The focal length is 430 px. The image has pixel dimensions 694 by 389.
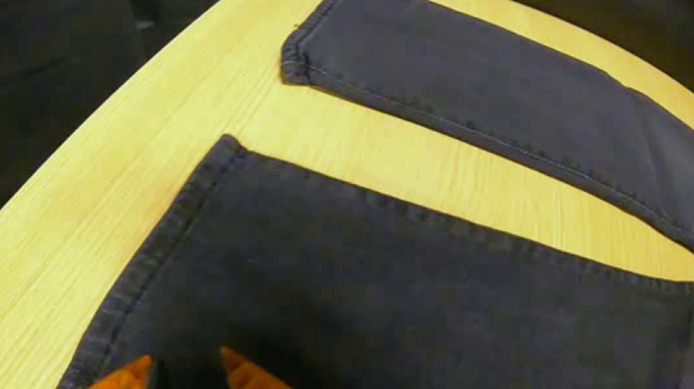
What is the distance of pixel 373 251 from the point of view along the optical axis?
17.2 centimetres

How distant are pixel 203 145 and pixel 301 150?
0.050 m

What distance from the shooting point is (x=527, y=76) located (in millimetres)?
286

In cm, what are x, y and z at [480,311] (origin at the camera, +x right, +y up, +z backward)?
(5.8, -5.2, -16.2)

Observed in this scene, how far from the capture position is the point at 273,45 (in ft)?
0.891

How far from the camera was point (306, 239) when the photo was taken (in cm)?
17.1

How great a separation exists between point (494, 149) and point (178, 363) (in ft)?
0.659

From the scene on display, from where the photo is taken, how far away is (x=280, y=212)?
0.583ft

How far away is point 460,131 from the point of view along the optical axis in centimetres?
23.5

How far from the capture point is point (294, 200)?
0.183 m

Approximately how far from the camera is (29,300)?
0.130 meters

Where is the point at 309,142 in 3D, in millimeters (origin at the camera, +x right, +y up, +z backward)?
(-19, 30, -213)

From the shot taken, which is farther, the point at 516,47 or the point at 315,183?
the point at 516,47

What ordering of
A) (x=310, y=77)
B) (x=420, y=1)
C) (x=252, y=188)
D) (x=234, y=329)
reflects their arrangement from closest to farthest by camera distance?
(x=234, y=329)
(x=252, y=188)
(x=310, y=77)
(x=420, y=1)

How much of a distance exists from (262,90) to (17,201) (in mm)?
155

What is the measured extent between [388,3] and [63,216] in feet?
1.020

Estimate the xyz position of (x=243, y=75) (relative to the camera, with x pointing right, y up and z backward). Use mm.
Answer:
(-60, 85, -245)

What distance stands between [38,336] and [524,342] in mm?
198

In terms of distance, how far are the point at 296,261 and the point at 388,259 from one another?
0.126 feet

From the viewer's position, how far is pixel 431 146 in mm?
225

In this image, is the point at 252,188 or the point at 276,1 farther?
the point at 276,1

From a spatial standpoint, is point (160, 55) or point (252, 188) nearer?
point (252, 188)

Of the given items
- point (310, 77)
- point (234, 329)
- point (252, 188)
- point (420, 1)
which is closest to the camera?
point (234, 329)
